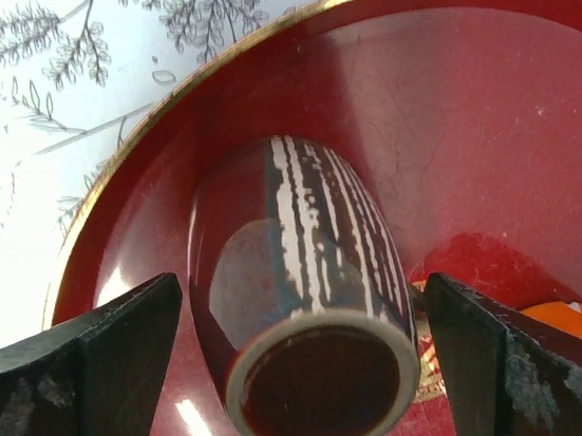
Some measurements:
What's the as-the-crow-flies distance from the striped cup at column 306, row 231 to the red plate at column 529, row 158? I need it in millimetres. 116
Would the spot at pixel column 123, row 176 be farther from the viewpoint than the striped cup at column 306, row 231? Yep
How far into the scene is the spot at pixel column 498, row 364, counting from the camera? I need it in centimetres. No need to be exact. 9
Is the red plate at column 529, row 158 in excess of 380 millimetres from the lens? Nope
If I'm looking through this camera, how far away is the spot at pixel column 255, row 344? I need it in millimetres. 91
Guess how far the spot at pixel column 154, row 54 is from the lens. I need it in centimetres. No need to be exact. 15
